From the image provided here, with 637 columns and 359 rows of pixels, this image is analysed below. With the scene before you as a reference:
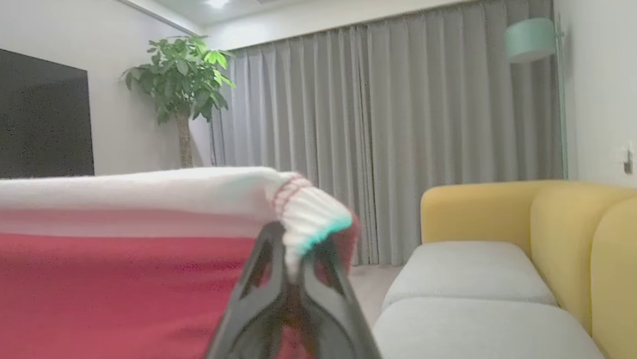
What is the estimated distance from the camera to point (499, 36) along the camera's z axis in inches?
131.46

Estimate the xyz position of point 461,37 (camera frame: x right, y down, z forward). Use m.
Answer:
(1.104, -1.100, 3.423)

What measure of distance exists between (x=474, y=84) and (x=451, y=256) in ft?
6.088

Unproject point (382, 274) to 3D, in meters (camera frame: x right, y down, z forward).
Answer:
(0.483, 0.726, 3.246)

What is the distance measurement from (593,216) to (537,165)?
2.099m

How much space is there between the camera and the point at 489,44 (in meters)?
3.361

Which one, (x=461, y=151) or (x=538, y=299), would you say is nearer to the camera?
(x=538, y=299)

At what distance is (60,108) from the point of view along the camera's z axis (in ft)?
8.189

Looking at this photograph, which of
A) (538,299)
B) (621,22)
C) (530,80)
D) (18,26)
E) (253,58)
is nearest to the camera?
(538,299)

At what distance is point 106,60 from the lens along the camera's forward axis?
2978 mm

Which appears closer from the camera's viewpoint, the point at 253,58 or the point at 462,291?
the point at 462,291

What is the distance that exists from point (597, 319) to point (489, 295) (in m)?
0.289

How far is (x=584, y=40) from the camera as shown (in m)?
2.512

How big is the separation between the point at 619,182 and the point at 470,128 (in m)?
1.465

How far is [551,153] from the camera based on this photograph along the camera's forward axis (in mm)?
3226

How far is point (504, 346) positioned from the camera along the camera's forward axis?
37.87 inches

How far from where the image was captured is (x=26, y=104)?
2288 mm

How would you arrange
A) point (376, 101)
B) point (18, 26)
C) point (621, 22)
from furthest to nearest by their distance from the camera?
point (376, 101) > point (18, 26) > point (621, 22)

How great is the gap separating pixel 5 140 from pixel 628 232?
267.2 cm

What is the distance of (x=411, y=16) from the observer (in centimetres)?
354.9

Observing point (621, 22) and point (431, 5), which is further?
point (431, 5)

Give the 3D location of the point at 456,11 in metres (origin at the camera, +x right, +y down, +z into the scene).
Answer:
(1.069, -1.306, 3.442)

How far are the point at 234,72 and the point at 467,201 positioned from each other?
2.545 metres
